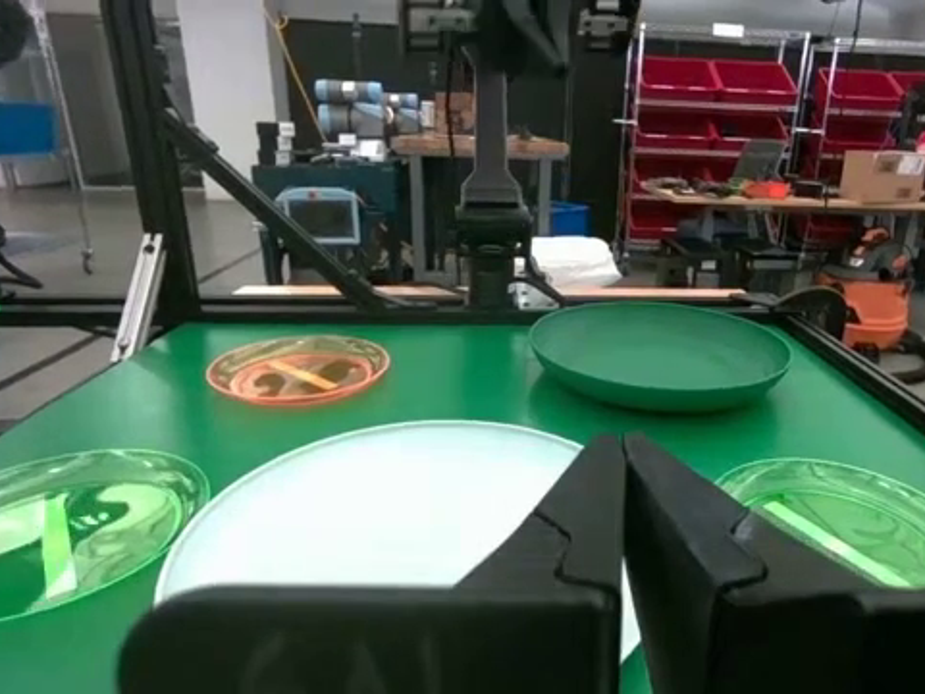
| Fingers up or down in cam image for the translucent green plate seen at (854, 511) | down |
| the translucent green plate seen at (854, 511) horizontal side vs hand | right |
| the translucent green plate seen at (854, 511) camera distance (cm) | 40.7 |
